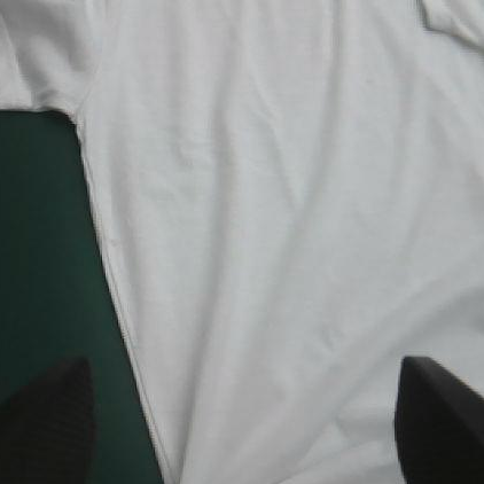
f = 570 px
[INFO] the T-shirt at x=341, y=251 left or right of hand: Right.
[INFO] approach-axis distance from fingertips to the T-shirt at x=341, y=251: 279 mm.
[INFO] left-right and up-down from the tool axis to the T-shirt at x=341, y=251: Right 71 mm; down 76 mm.
